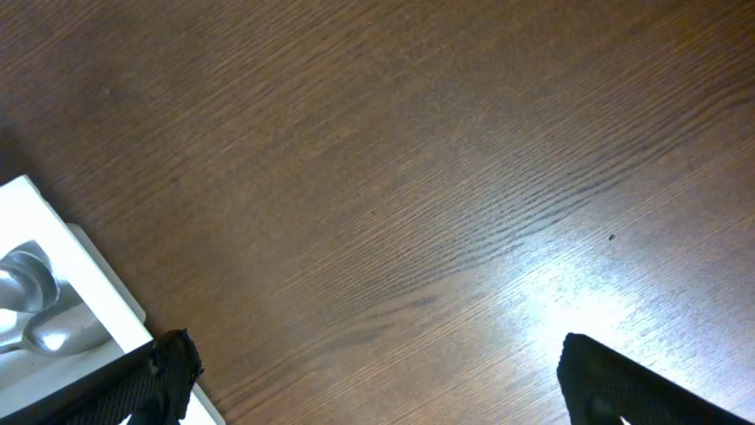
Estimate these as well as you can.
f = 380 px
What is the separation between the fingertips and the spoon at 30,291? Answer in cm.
26.3
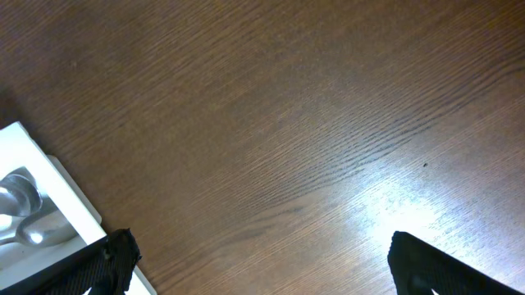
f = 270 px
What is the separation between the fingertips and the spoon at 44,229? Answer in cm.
25.8
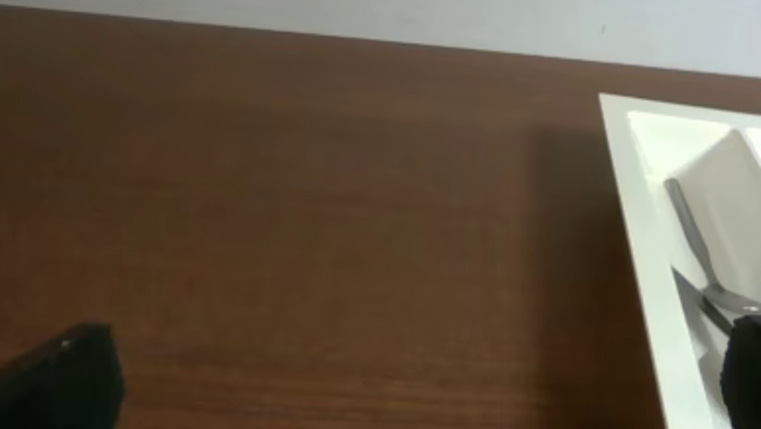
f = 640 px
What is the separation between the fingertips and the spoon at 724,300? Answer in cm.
30.2
